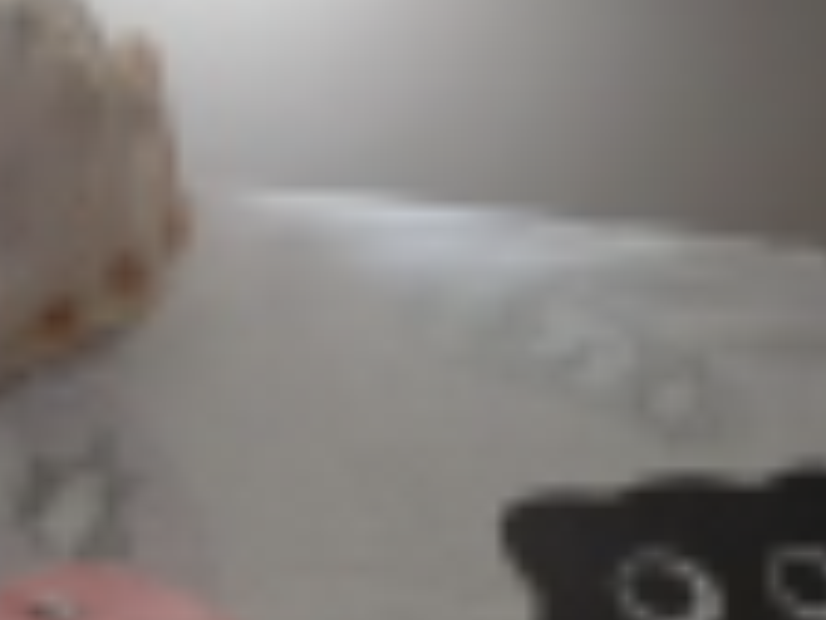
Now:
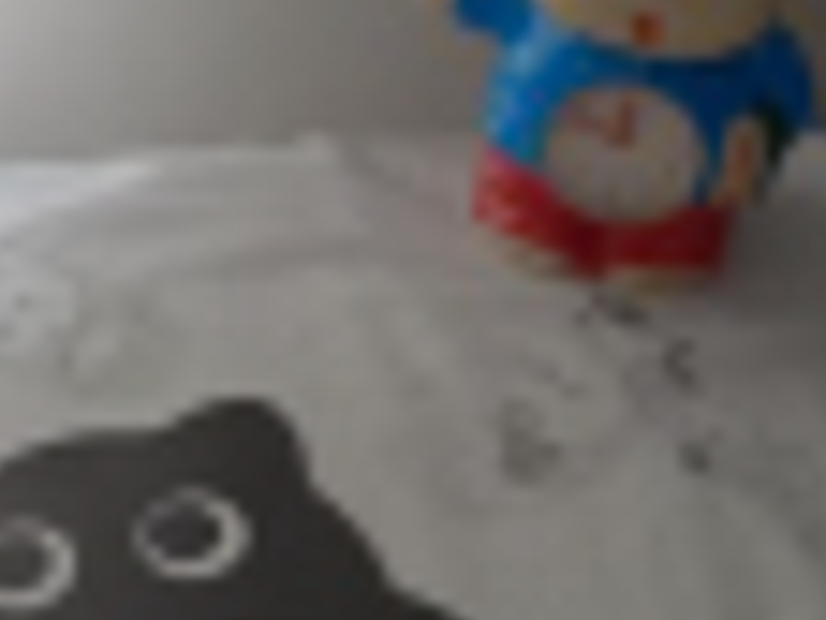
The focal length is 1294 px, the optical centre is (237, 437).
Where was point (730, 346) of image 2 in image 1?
out of view
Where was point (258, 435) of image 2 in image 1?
out of view
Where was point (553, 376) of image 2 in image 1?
out of view
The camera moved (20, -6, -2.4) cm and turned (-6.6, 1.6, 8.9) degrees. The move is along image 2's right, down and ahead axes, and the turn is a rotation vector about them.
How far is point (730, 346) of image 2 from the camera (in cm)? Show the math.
Match in image 1: out of view, so can't triangulate
Depth by eye ≈ 50.1 cm
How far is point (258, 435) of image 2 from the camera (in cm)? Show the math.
Match in image 1: out of view, so can't triangulate
Depth by eye ≈ 46.7 cm
